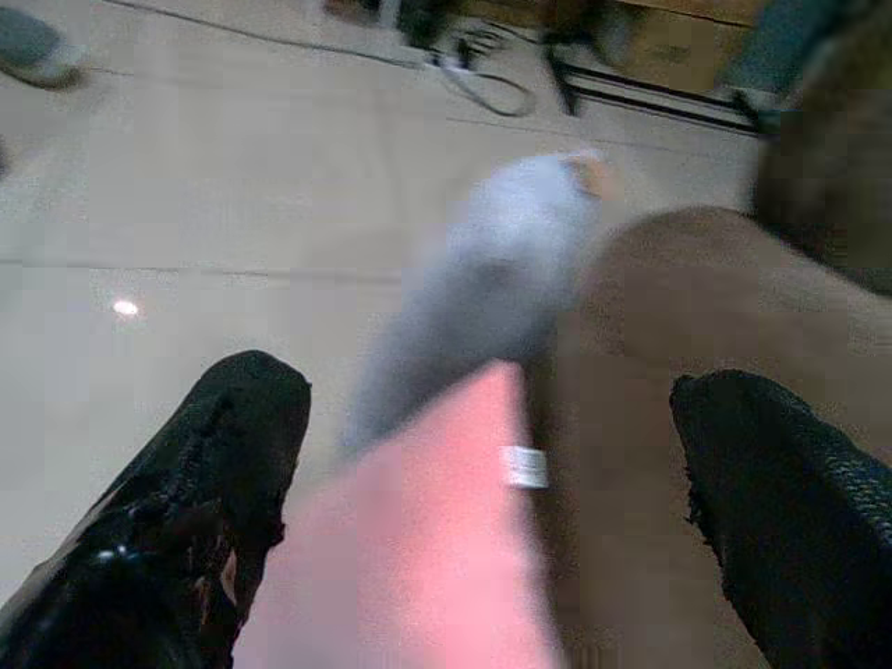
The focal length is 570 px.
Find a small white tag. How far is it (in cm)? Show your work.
Position in the image: (526, 467)
Endpoints: (525, 447), (529, 490)
Span in pixels = sqrt((529 - 525)^2 + (490 - 447)^2) = 43 px
Real span ≈ 2.9 cm
Depth = focal length * real span / span in pixels = 570 * 2.9 / 43 = 38.4 cm
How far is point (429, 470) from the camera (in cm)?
36.9
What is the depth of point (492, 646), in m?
0.28
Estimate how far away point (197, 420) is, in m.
0.07
